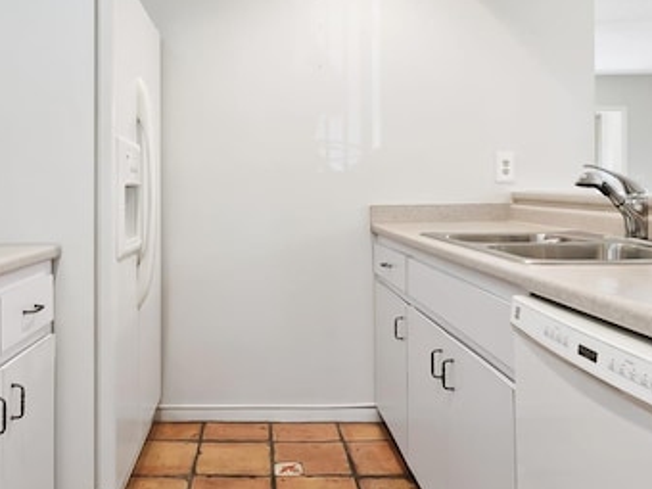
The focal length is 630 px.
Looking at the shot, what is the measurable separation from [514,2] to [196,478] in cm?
237

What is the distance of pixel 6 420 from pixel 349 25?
2106 millimetres

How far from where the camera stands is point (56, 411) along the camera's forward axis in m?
1.76

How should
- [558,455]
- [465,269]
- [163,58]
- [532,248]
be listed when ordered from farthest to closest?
[163,58] > [532,248] > [465,269] > [558,455]

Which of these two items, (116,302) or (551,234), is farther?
(551,234)

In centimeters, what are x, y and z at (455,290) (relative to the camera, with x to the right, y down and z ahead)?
(32, 11, 171)

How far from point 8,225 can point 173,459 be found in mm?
1177

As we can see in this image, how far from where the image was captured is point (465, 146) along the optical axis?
290 cm

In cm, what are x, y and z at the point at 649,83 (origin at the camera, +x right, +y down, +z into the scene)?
(385, -198, 813)

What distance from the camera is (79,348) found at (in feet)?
5.79

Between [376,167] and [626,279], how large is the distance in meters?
1.71

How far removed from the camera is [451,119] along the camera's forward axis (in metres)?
2.88

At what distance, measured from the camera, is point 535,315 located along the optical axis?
1.19m

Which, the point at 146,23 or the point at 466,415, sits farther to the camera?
the point at 146,23

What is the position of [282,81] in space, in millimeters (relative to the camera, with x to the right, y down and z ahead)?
(-194, -723, 2743)

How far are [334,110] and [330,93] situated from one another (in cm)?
8

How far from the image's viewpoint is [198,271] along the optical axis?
9.09 ft

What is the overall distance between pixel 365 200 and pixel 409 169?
0.24 metres

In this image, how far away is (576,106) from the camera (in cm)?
294

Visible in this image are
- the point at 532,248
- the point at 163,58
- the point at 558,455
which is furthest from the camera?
the point at 163,58

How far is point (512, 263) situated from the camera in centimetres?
138

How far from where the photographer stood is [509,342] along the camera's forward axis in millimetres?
1378

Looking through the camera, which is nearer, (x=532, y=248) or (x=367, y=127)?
(x=532, y=248)
